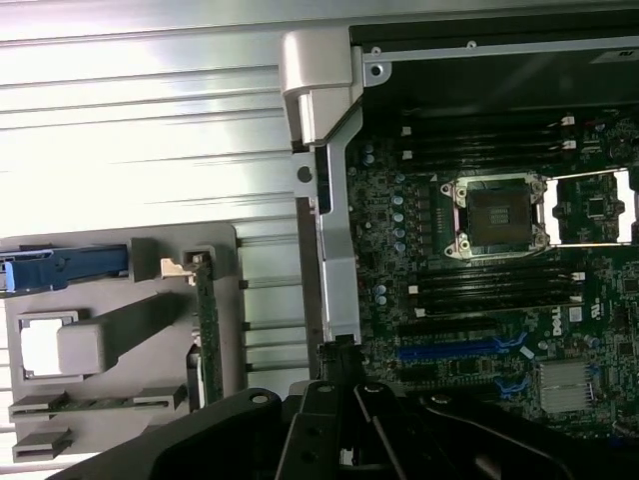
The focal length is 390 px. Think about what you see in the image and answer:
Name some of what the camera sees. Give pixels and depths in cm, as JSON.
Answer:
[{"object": "motherboard", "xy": [469, 350], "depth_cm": 35.4}, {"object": "gpu", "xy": [208, 320], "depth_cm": 30.8}]

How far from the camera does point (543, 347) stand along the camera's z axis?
1.167 feet

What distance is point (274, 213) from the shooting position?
36.8 cm

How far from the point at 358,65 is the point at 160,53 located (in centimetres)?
24.8

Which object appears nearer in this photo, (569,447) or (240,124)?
(569,447)

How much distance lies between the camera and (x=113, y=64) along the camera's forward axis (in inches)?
14.31

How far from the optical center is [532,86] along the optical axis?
288mm

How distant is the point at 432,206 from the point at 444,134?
64 mm

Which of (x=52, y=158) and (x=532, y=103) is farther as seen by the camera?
(x=52, y=158)

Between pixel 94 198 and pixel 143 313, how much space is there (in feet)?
0.468

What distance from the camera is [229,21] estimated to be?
36.1 cm

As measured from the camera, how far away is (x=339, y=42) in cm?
19.9

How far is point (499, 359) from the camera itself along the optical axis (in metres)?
0.358

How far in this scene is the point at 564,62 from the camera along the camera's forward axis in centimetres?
23.8

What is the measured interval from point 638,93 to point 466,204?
0.163 meters

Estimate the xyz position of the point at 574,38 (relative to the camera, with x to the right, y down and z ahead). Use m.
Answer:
(0.134, -0.108, 0.203)

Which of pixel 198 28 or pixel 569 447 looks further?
pixel 198 28

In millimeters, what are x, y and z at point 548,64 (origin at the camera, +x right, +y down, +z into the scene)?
(142, -111, 239)
